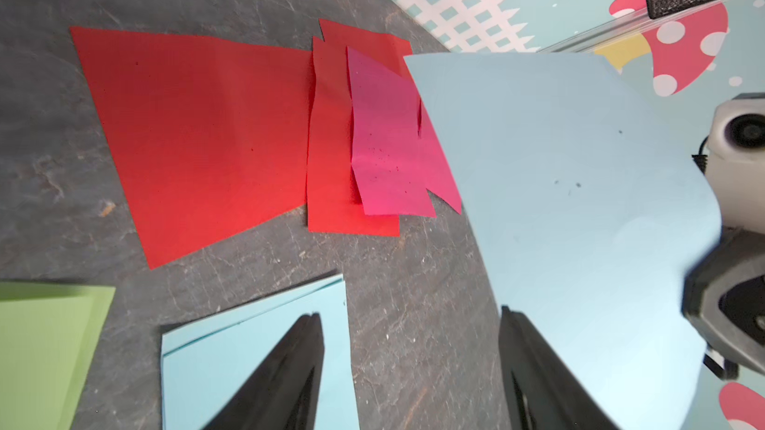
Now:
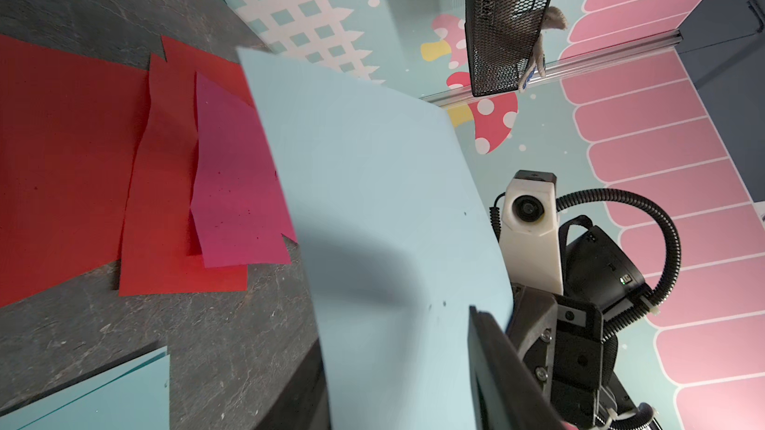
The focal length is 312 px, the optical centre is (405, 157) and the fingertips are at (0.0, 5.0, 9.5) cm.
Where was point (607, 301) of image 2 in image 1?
out of view
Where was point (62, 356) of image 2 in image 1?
[278, 270]
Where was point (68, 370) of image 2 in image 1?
[283, 280]
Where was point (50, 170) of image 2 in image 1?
[258, 136]
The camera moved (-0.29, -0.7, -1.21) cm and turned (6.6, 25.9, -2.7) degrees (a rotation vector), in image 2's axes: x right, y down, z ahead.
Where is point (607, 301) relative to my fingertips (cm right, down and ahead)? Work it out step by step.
Match in image 1: out of view, so can't triangulate
Depth by eye ~ 26.6 cm
Right of the camera ~ 17.2 cm
Down from the camera ~ 11.5 cm
Offset = (right, down, depth) - fingertips = (17.2, 11.5, 26.6) - (0.0, 5.0, 9.5) = (17.2, 6.5, 17.1) cm
Between the fingers? no
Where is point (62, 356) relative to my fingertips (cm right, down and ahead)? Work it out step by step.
Match in image 1: (278, 270)
Lens distortion: small, but non-square pixels can throw off triangulation
Depth by eye ~ 19.2 cm
Right of the camera ~ -21.3 cm
Down from the camera ~ 11.5 cm
Offset = (right, down, depth) - fingertips = (-21.3, 11.5, 19.2) - (0.0, 5.0, 9.5) = (-21.3, 6.5, 9.7) cm
Between the fingers? no
